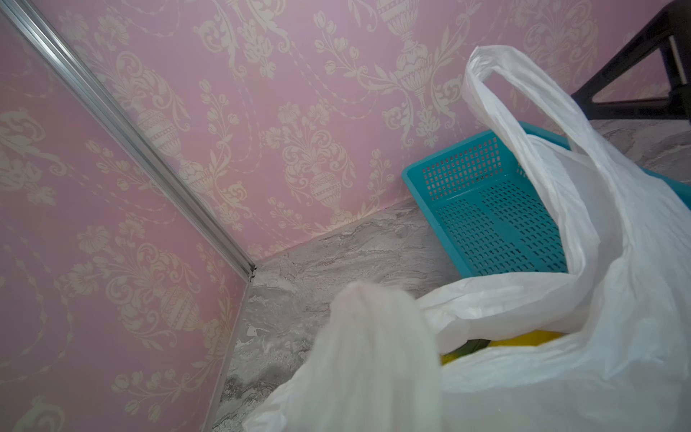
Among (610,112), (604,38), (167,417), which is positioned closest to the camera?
(610,112)

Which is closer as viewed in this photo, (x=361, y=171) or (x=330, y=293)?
(x=330, y=293)

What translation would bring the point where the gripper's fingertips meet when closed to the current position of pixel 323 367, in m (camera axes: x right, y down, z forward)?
(-0.014, 0.058, 0.087)

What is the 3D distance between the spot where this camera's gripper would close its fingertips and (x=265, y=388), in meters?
0.42

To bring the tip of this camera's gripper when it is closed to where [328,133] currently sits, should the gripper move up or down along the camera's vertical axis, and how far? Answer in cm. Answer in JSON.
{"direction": "up", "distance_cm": 22.1}

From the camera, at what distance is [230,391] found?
443mm

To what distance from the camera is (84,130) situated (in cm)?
45.4

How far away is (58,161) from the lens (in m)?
0.40

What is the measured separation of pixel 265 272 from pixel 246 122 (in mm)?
362

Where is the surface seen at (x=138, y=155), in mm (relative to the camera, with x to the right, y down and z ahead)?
(-448, -115, 530)

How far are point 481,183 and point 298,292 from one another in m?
0.48

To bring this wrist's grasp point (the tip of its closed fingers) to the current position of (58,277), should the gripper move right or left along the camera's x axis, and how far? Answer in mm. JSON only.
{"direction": "left", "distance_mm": 411}

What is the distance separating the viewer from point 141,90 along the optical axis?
496 mm

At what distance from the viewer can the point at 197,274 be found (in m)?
0.58

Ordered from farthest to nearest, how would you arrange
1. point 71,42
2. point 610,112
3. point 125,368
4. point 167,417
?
point 71,42 > point 167,417 > point 125,368 > point 610,112

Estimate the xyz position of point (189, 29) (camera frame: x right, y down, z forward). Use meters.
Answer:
(-0.285, -0.317, 0.449)

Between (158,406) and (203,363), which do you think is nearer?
(158,406)

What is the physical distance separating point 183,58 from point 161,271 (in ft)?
1.31

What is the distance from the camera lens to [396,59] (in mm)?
494

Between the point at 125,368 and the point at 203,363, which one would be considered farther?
the point at 203,363

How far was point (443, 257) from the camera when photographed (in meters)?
0.47

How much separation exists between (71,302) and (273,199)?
391 mm

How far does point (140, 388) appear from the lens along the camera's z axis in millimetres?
396

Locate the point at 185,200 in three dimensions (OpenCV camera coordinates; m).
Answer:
(-0.389, -0.026, 0.598)

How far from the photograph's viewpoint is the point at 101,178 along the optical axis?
1.485 feet

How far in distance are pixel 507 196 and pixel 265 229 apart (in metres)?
0.60

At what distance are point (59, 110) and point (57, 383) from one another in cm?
41.2
